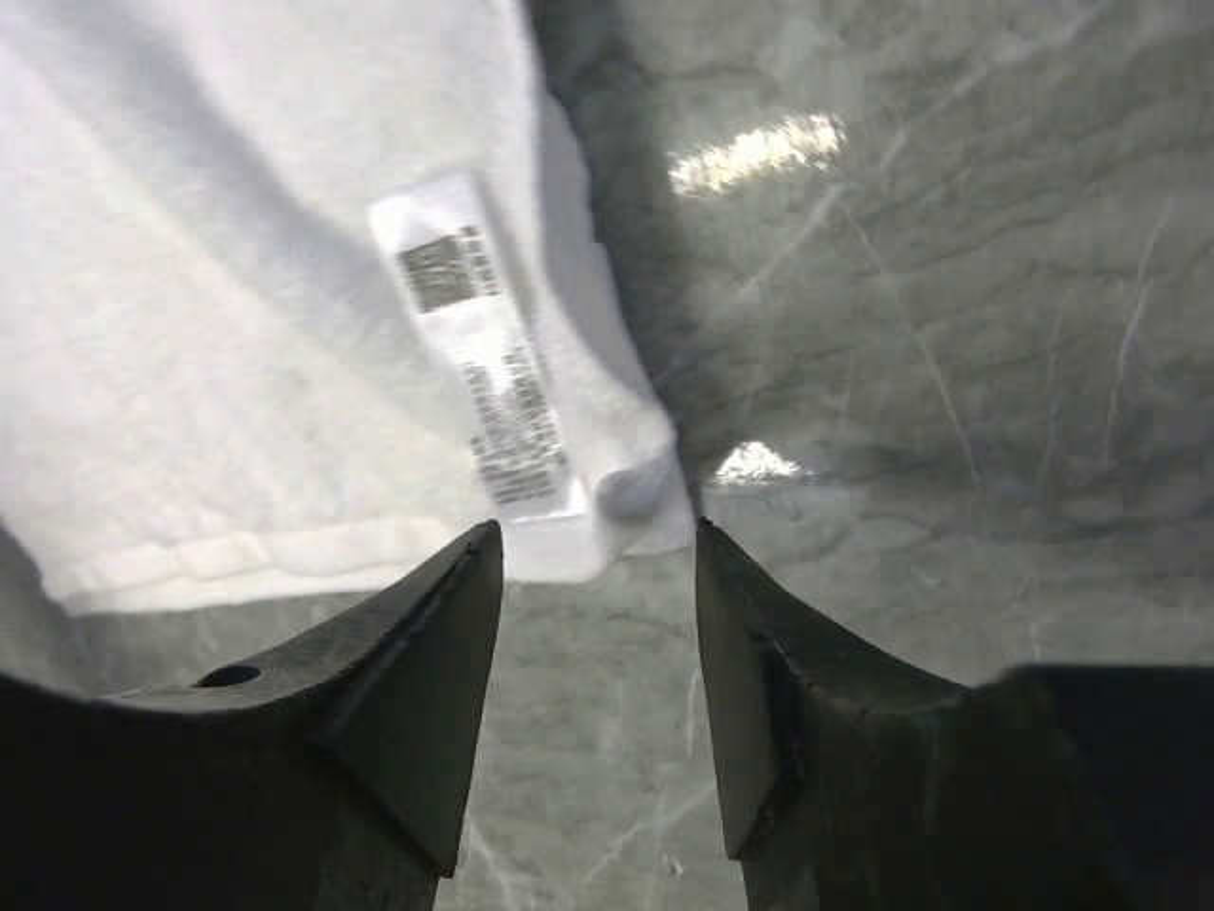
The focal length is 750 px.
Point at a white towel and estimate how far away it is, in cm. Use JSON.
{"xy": [234, 426], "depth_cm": 25.3}
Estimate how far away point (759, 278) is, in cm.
16.4
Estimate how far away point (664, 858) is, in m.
0.237
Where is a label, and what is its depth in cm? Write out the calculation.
Pixel: (441, 247)
Edge pixels: (415, 188), (553, 517)
Size in the image = sqrt((553 - 415)^2 + (517 - 188)^2) = 357 px
True size: about 8.8 cm
Distance from the camera = focal length * true size / size in the image = 750 * 8.8 / 357 = 18.5 cm
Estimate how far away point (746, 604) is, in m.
0.100
